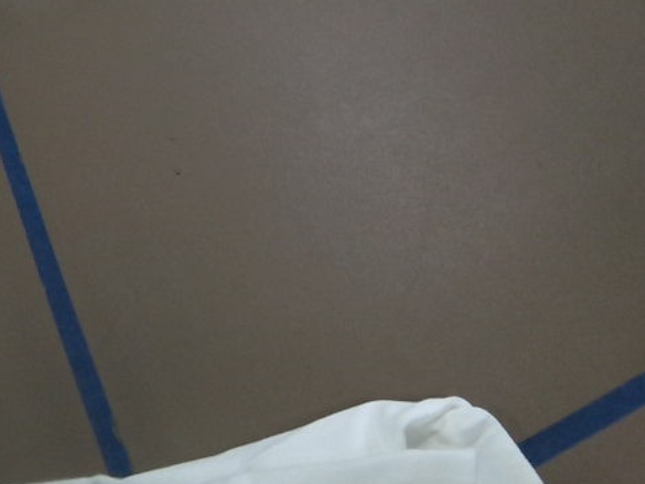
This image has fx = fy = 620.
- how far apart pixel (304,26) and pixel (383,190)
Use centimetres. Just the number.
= 11.1
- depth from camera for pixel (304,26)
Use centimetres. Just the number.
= 33.4
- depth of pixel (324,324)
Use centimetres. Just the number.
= 25.8
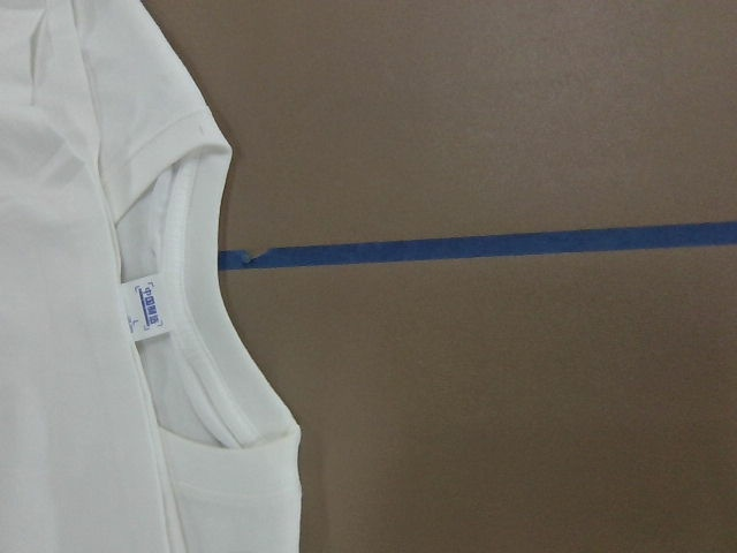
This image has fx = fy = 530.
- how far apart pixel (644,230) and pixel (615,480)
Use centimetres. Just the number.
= 10.8
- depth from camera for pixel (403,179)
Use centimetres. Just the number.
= 25.9
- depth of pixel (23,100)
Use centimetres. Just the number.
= 31.0
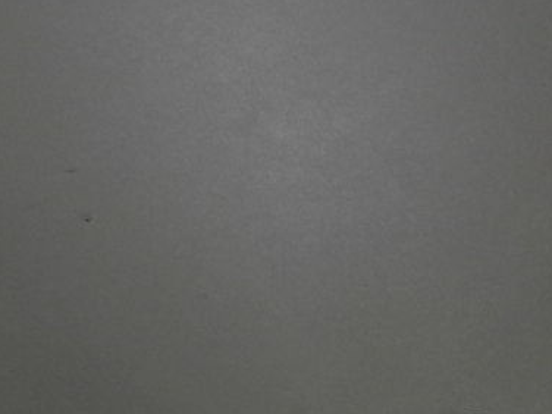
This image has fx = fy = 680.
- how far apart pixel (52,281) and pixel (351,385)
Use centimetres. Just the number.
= 10.5
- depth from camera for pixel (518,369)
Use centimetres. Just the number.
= 20.0
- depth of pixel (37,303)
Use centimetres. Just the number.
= 22.7
